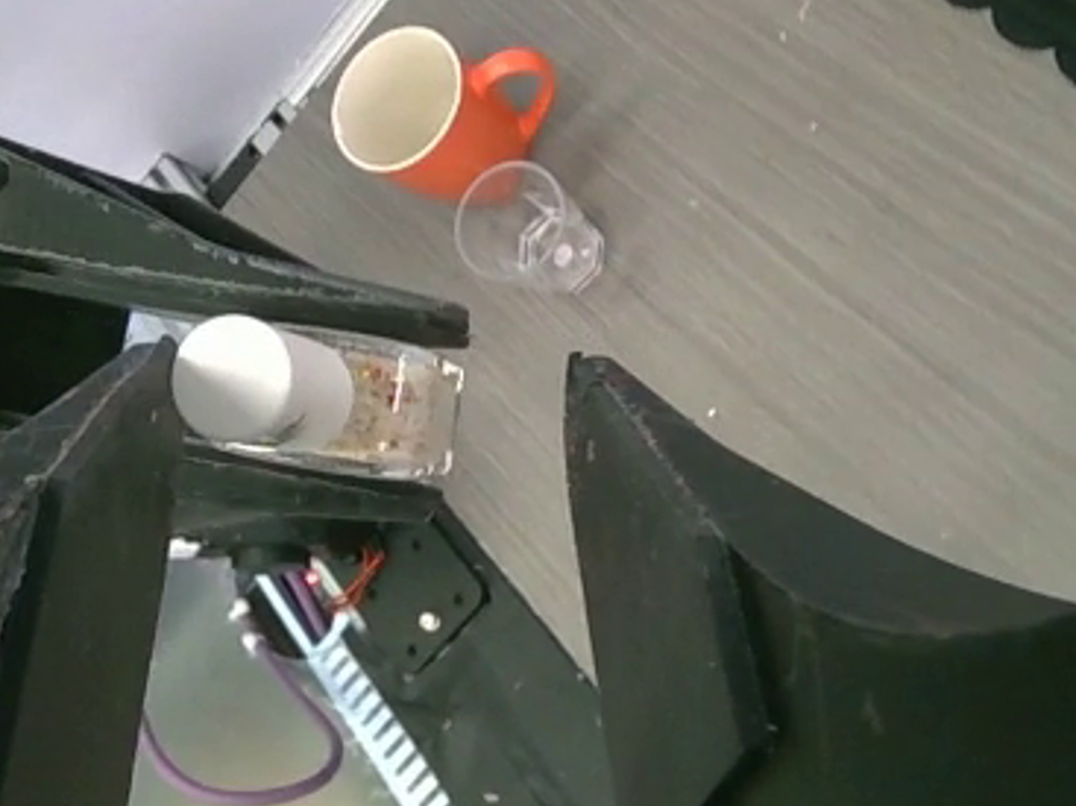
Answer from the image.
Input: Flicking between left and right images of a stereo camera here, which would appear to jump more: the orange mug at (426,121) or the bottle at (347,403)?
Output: the bottle
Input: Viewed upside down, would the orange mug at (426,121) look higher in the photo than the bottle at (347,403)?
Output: no
